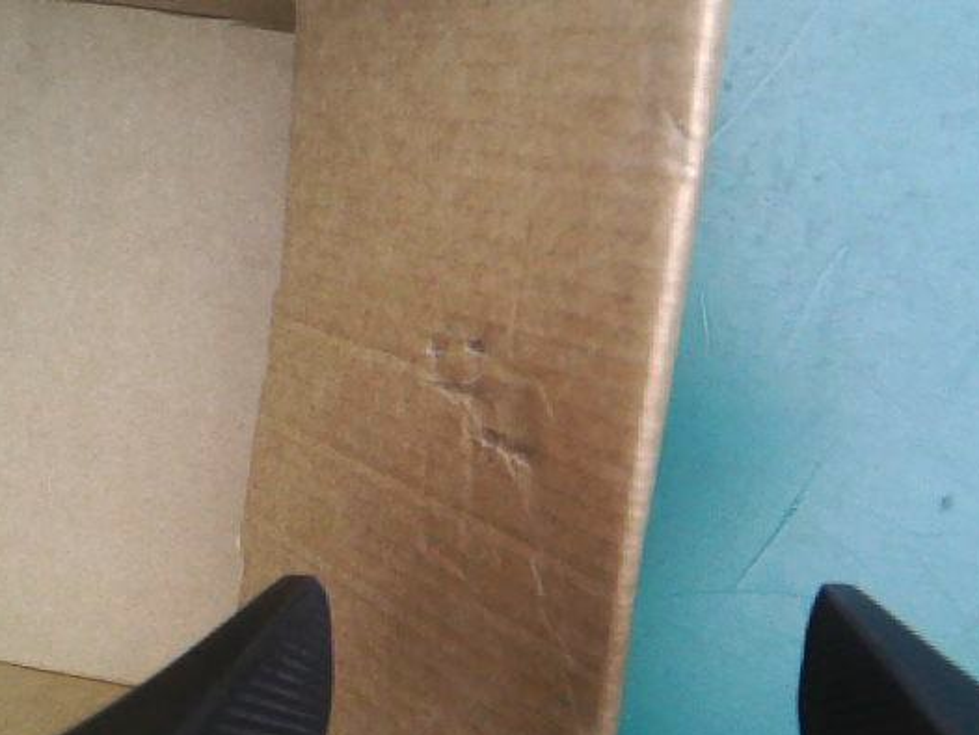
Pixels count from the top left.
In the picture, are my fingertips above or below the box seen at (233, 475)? below
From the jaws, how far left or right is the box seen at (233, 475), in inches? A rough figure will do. left by 3 inches
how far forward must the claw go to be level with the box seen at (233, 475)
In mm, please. ~118 millimeters
